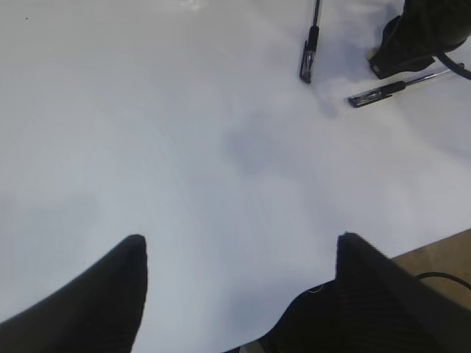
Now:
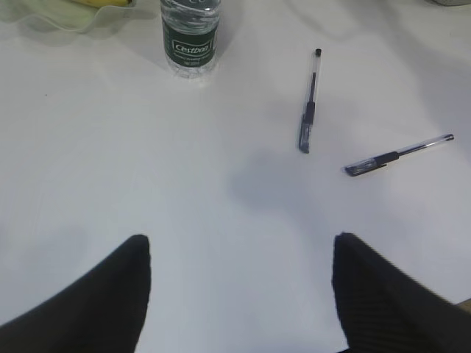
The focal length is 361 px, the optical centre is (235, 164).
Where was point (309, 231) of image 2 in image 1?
[308, 164]
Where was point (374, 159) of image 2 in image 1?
[380, 89]
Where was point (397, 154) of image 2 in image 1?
[404, 84]
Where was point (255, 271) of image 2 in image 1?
[252, 203]
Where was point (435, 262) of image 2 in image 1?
[435, 194]
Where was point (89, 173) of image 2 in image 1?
[76, 104]
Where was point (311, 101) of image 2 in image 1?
[315, 25]
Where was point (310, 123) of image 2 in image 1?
[313, 50]
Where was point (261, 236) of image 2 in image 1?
[259, 169]
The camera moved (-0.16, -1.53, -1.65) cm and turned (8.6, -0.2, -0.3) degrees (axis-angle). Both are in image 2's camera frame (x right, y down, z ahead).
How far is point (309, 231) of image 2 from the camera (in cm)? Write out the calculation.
Same point in image 1: (308, 164)
Lens distortion: small
Corrected for the turn = (308, 164) rotated by (-8.6, 0.2, 0.3) degrees = (310, 219)
Parallax in y = 219 - 231 = -12 px
Pixels from centre = 219 - 164 = 55 px
Depth = (focal length × move down - pixels from centre × move ahead) / parallax = (361 × (-1.53) - 55 × (-1.65)) / (-12) = (-552.33 - (-90.75)) / (-12) = -461.58 / (-12) = 38.5 cm
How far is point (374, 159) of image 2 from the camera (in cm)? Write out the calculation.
Same point in image 1: (380, 89)
Lens distortion: small
Corrected for the turn = (380, 89) rotated by (-8.6, 0.2, 0.3) degrees = (379, 145)
Parallax in y = 145 - 159 = -14 px
Pixels from centre = 145 - 164 = -19 px
Depth = (focal length × move down - pixels from centre × move ahead) / parallax = (361 × (-1.53) - (-19) × (-1.65)) / (-14) = (-552.33 - 31.35) / (-14) = -583.68 / (-14) = 41.7 cm
